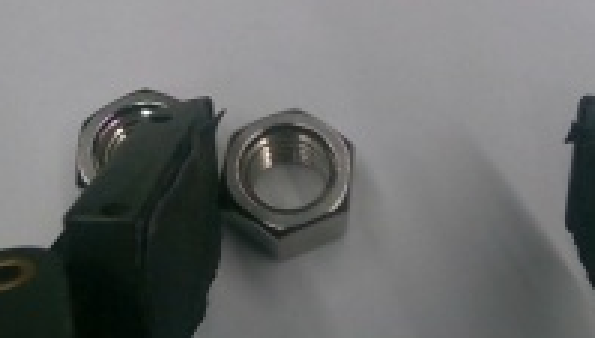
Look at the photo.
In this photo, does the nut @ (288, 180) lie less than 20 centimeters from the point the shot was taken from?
Yep
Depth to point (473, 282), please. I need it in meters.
The depth is 0.110 meters.
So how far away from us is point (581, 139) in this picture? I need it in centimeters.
It's roughly 8.8 centimeters from the lens.
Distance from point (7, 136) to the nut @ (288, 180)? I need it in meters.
About 0.053 meters, straight-line.
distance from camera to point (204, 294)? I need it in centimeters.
That's 8.6 centimeters.
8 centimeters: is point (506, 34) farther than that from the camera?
Yep
